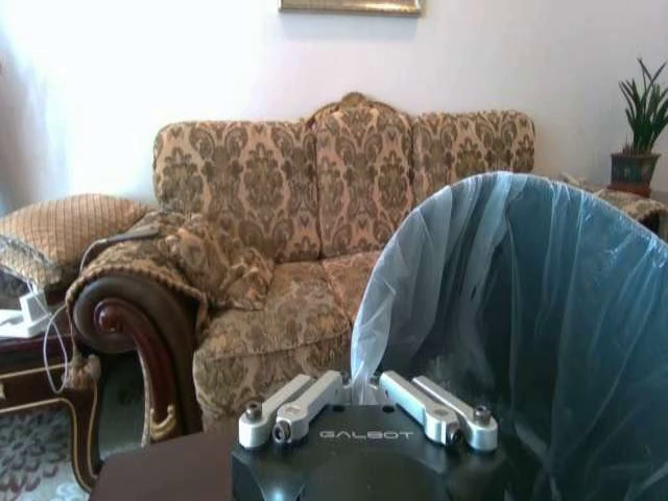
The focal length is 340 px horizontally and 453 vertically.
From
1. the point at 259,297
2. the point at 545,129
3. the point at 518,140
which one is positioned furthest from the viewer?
the point at 545,129

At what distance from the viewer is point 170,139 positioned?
4.965ft

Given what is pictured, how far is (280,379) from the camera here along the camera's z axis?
1.122 metres

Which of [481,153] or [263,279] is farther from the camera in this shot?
[481,153]

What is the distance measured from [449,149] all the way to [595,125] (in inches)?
54.38

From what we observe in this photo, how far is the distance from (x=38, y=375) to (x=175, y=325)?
1.515 ft

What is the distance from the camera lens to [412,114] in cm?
204.6

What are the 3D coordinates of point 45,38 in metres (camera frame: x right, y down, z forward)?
(-1.347, -0.741, 1.566)

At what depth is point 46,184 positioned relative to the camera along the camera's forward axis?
168.3 cm

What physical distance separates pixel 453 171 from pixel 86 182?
1907mm

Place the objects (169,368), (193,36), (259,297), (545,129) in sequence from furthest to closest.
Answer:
(545,129)
(193,36)
(259,297)
(169,368)

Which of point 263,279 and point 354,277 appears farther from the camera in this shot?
point 354,277

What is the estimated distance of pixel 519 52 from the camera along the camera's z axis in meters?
2.131

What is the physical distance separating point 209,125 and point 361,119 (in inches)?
29.09

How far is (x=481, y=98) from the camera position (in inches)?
83.98

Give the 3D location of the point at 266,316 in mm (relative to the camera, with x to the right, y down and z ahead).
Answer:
(-246, 169, 1185)

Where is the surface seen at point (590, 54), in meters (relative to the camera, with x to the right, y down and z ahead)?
(1.703, -0.994, 2.257)

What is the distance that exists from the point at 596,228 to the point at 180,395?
1184 mm

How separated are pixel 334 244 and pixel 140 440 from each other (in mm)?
1021

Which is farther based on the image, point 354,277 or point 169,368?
point 354,277

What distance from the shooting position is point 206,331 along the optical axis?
1151mm

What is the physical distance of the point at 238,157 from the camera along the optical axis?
5.175ft

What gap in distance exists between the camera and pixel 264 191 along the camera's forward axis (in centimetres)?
161.0
